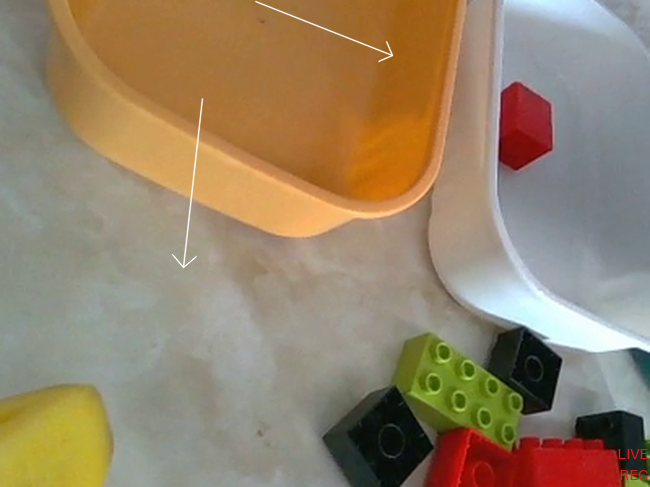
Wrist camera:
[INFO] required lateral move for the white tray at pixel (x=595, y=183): right
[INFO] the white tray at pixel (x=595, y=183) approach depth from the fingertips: 34.1 centimetres
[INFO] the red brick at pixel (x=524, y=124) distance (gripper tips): 30.6 centimetres
